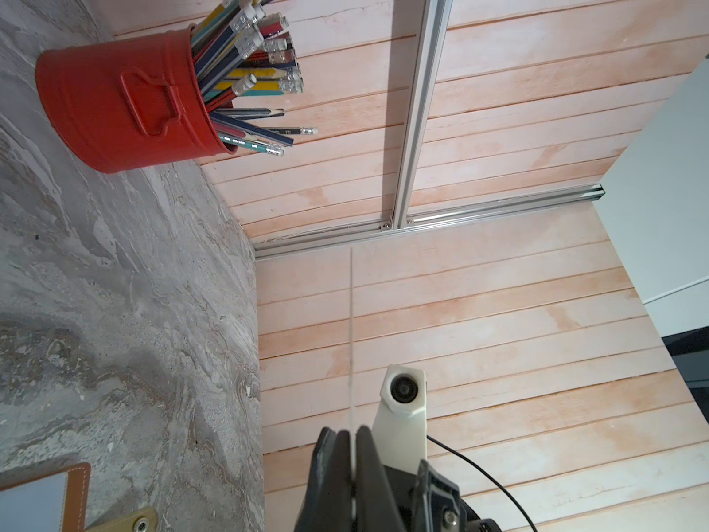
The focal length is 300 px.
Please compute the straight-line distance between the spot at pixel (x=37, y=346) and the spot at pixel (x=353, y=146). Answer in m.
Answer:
about 0.519 m
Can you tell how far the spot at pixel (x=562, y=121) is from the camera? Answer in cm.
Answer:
about 63.2 cm
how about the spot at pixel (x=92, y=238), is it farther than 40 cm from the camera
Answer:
no
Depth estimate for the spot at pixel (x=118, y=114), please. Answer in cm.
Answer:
about 23.2 cm
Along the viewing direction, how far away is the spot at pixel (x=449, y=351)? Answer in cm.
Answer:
about 70.2 cm
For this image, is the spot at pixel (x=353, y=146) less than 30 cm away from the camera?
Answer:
no
